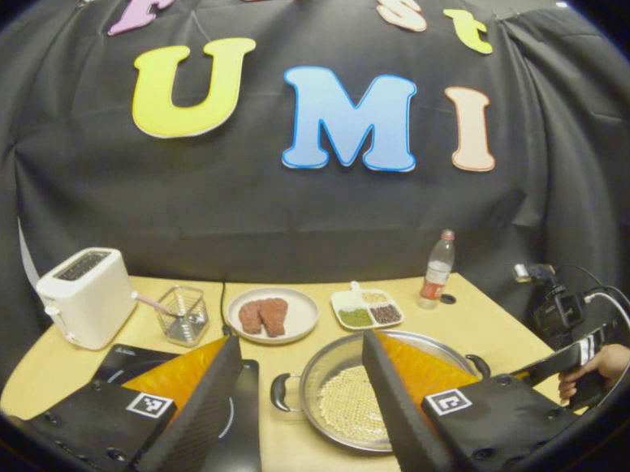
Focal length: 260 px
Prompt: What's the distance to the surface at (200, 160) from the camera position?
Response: approximately 0.588 m

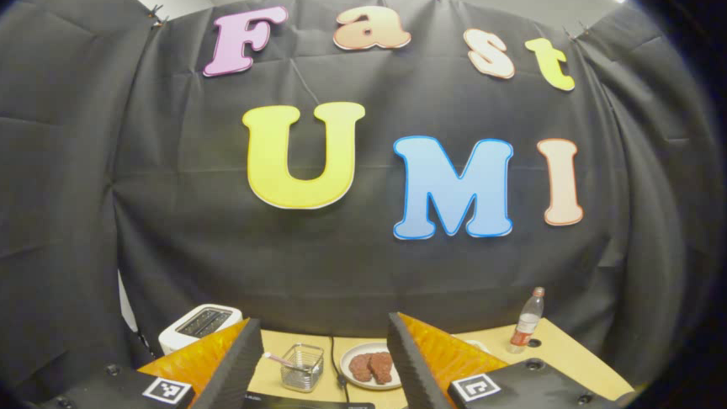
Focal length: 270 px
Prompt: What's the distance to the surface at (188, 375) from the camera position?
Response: approximately 0.068 m

